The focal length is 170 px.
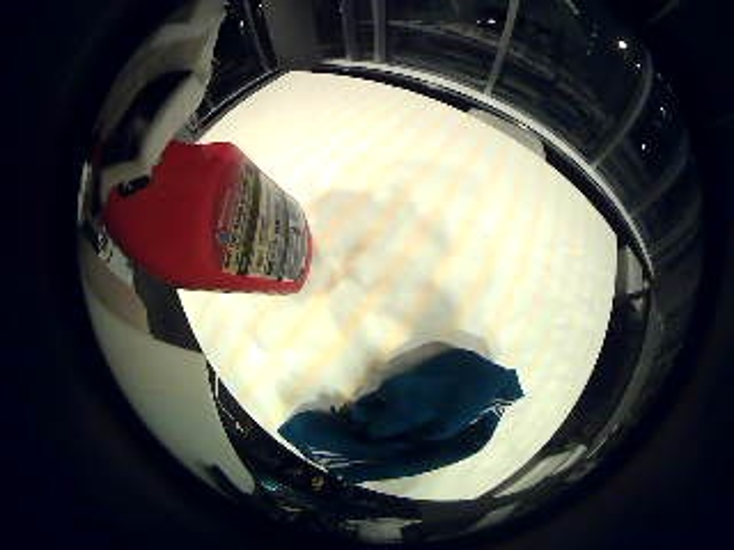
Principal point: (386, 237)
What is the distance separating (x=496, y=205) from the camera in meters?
0.320

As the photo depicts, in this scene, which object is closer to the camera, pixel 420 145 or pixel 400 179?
pixel 400 179

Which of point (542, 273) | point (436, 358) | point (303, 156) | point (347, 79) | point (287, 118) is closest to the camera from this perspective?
point (436, 358)

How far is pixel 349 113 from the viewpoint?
1.466 feet

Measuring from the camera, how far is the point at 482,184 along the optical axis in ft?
1.115

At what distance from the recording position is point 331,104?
47.7 cm

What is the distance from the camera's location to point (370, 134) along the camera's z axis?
402 mm

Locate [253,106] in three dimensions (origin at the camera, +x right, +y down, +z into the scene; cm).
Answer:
(-62.1, -55.8, 54.0)

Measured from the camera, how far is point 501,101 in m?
1.101

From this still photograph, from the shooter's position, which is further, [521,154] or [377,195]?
[521,154]

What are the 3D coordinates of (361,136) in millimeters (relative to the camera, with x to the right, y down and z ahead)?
(-70, -230, 398)

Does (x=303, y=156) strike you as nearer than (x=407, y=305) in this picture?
No

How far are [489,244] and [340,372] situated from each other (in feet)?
1.072

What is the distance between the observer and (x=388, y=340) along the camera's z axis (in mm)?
227

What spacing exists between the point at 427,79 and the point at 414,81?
0.131m

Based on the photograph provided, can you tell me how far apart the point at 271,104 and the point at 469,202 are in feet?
2.685

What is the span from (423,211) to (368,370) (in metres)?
0.276

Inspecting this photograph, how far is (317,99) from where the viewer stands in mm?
498

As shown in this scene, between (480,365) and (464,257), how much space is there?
17.0cm

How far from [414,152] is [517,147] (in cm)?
31.6

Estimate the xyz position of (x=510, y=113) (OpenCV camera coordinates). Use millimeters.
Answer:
(958, -911, 1016)

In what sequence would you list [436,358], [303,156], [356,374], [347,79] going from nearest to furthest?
[436,358]
[356,374]
[303,156]
[347,79]

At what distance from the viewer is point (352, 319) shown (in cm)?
23.8
